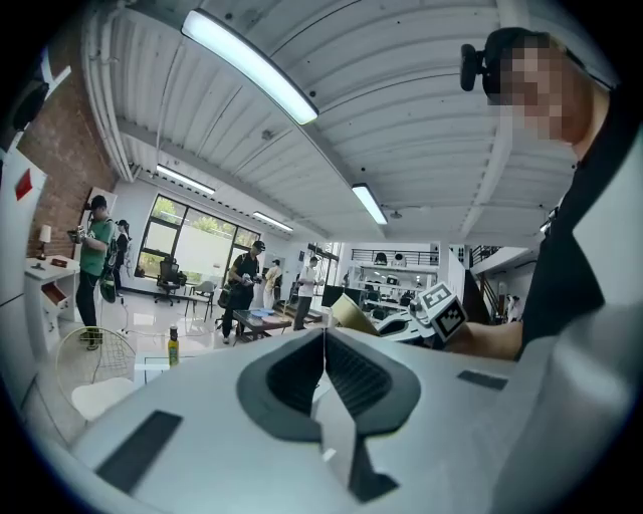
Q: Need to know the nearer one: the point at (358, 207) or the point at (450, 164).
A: The point at (450, 164).
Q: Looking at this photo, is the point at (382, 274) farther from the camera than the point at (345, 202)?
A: Yes.
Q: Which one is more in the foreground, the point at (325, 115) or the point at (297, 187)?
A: The point at (325, 115).
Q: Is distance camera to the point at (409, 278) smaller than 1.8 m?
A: No.
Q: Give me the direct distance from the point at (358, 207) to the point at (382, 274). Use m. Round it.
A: About 1.9 m.
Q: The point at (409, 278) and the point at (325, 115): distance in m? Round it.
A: About 3.9 m.
